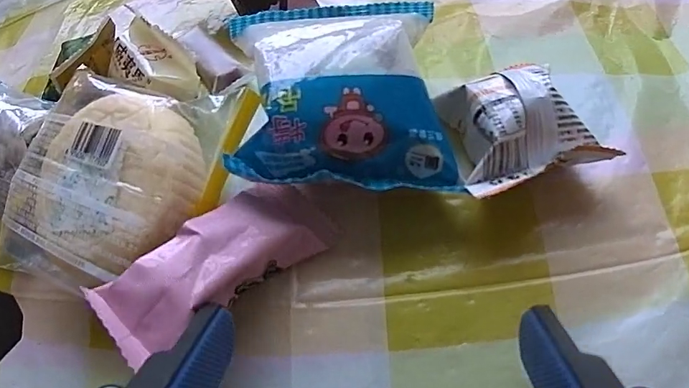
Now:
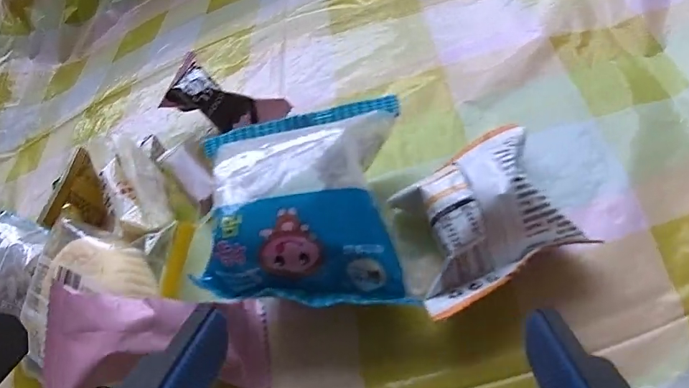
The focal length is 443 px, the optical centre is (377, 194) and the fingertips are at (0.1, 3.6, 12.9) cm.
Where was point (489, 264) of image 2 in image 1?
[524, 160]
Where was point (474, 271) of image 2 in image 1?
[512, 165]
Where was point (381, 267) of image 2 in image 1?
[440, 154]
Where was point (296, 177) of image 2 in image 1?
[356, 59]
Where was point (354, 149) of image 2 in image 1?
[407, 41]
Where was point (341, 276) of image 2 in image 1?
[399, 161]
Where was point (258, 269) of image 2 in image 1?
[313, 148]
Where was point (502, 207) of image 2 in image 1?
[541, 109]
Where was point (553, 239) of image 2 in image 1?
[581, 147]
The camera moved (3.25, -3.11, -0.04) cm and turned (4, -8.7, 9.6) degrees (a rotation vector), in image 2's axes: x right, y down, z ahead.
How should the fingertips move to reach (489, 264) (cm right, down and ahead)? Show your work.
Match in image 1: (524, 160)
Lens distortion: small
Corrected for the turn = (524, 160) rotated by (-4, 8.7, -9.6) degrees = (596, 158)
Shift in x = 596 − 489 = 107 px
Pixels from centre = 596 − 377 = 219 px
Depth = (focal length × move right − pixels from centre × move ahead) / shift = (443 × 3.25 − 219 × (-0.04)) / 107 = (1439.75 − (-8.76)) / 107 = 1448.51 / 107 = 13.5 cm
Right of the camera = (x − centre x) × depth / focal length = (489 − 377) × 13.5 / 443 = 3.4 cm
Down from the camera = (y − centre y) × depth / focal length = (264 − 194) × 13.5 / 443 = 2.1 cm
From the fingertips = (right, down, depth) − fingertips = (3.4, 2.1, 13.5) − (0.1, 3.6, 12.9) = (3.3, -1.5, 0.6) cm
Is that point where the fingertips would close? maybe
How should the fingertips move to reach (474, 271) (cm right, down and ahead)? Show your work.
Match in image 1: (512, 165)
Lens distortion: small
Corrected for the turn = (512, 165) rotated by (-4, 8.7, -9.6) degrees = (584, 166)
Shift in x = 584 − 474 = 110 px
Pixels from centre = 584 − 377 = 207 px
Depth = (focal length × move right − pixels from centre × move ahead) / shift = (443 × 3.25 − 207 × (-0.04)) / 110 = (1439.75 − (-8.28)) / 110 = 1448.03 / 110 = 13.2 cm
Right of the camera ≈ 3.0 cm
Down from the camera ≈ 2.4 cm
From the fingertips = (right, down, depth) − fingertips = (3.0, 2.4, 13.2) − (0.1, 3.6, 12.9) = (2.9, -1.2, 0.3) cm
Is that point where the fingertips would close? maybe
